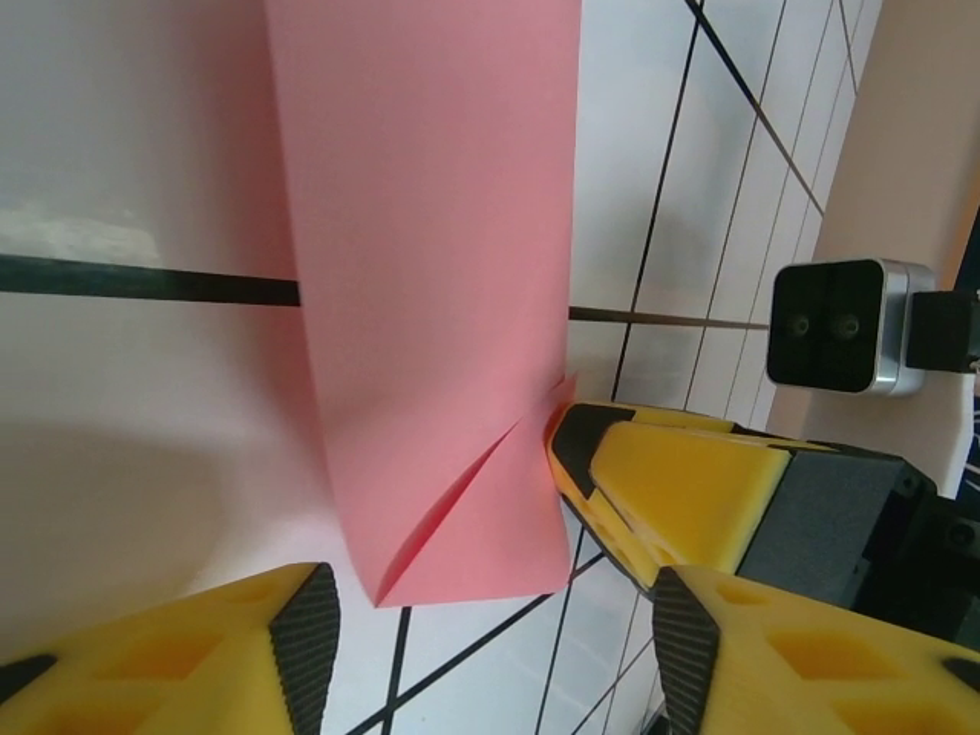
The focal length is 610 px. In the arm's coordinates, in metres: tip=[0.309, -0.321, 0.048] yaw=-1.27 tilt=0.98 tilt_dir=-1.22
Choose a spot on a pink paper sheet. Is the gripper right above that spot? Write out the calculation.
Pink paper sheet: at (426, 111)
Where the gripper would land: (330, 509)
Gap right in the image: about 0.028 m
Gap up in the image: about 0.068 m
Image right, in the arm's axes = (cos(yaw), sin(yaw)) = (cos(-1.27), sin(-1.27)) = (0.296, -0.955)
Image up, in the arm's axes = (-sin(yaw), cos(yaw)) = (0.955, 0.296)
Move = gap right * image right + gap up * image up = 0.028 * (0.296, -0.955) + 0.068 * (0.955, 0.296) = (0.073, -0.007) m
New position = tip + move = (0.309, -0.321) + (0.073, -0.007) = (0.382, -0.328) m
Length of the move = sqrt(0.073^2 + (-0.007)^2) = 0.073 m
Lined up (within 0.02 m)? 0.073 >= 0.02, so no
